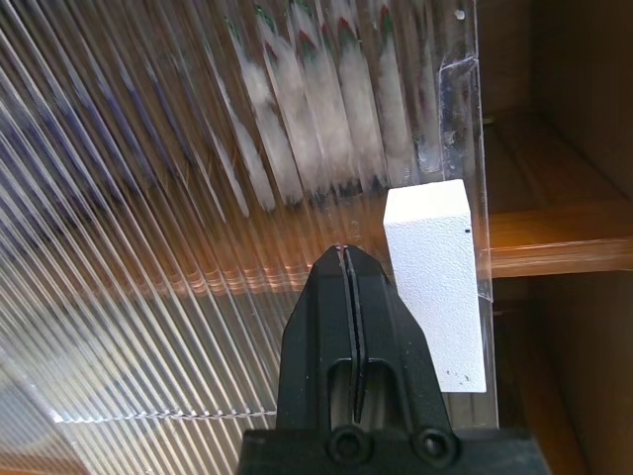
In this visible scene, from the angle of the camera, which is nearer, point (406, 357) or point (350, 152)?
point (406, 357)

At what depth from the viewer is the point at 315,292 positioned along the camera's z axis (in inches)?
3.53

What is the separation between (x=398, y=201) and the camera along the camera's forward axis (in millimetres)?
109

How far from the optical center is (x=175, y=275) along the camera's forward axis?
16.5cm

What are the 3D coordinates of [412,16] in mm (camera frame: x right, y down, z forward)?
(27, -59, 103)

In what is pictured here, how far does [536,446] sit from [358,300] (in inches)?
1.56

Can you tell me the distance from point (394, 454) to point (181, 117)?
4.58 inches

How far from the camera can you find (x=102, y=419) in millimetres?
227

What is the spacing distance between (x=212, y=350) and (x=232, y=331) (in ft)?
0.06

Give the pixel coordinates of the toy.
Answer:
[326, 89]

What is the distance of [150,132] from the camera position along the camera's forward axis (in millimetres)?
134

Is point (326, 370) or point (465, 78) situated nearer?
point (326, 370)

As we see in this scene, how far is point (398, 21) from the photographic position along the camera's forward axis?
3.97 inches

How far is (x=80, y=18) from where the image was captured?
4.80 inches

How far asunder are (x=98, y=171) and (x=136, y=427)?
156 millimetres

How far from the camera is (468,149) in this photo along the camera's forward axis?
111 millimetres

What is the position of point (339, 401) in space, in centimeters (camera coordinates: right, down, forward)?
(0.5, 2.9, 6.9)

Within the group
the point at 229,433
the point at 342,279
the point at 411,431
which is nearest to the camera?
the point at 411,431
